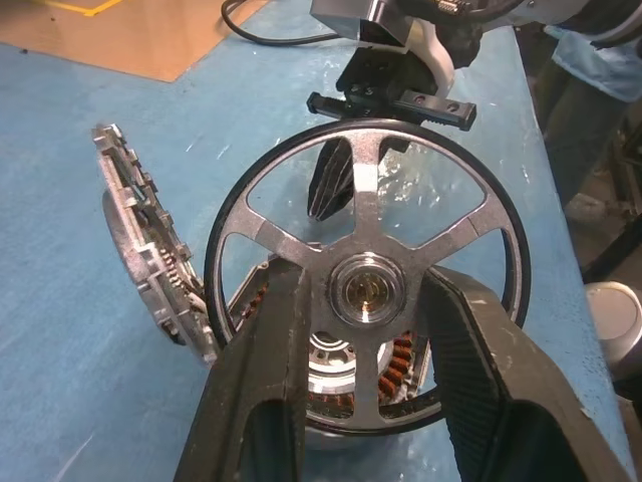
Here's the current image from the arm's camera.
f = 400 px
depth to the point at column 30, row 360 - 7.2 inches.
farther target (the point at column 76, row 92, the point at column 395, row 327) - The point at column 76, row 92.
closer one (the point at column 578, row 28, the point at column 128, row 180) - The point at column 128, row 180.
